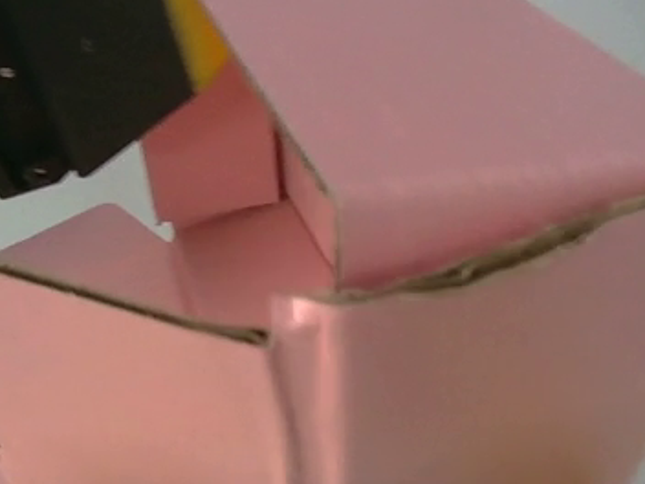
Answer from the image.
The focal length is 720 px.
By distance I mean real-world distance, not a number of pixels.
Quick check: how far is pixel x=640, y=211 from pixel x=369, y=26? A rough figure will do. Spell it out.
Answer:
thirty-seven millimetres
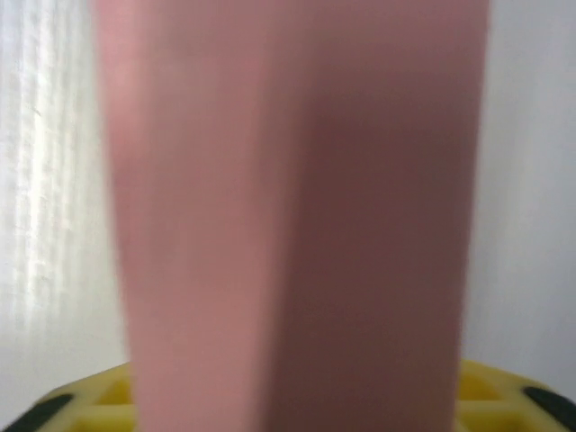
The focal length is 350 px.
Quick check: how far is pixel x=84, y=157 from pixel x=36, y=218? A rough figure will do. Spell it out.
Answer:
twenty-seven millimetres
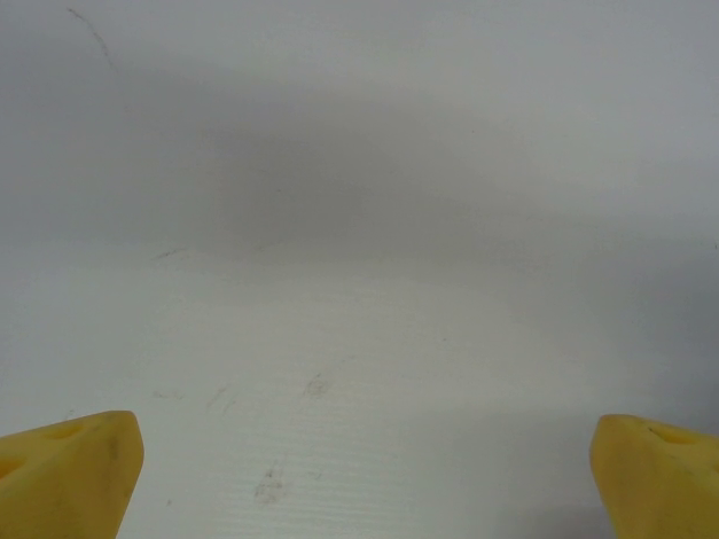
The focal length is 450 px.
Quick check: how far is pixel x=362, y=508 from pixel x=598, y=313? A rough figure will do. Spell it out.
Answer:
one hundred seventy-seven millimetres
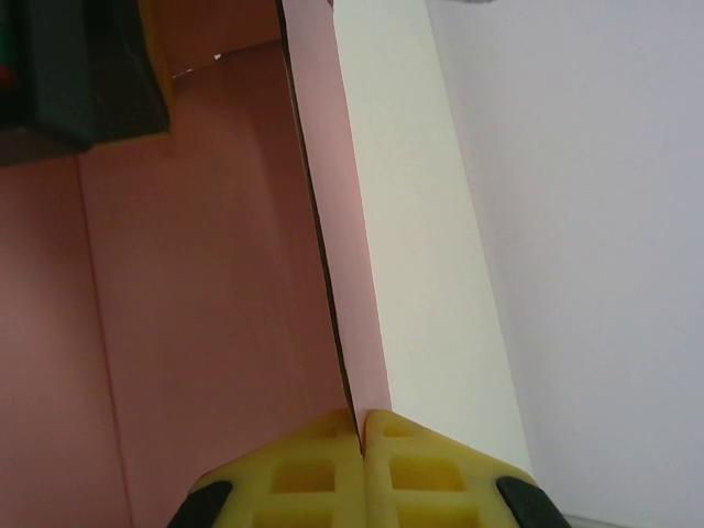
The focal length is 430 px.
Quick check: how far is pixel x=299, y=484 from pixel x=439, y=20? A rough figure will do. Spell it out.
Answer:
four hundred eighty-four millimetres
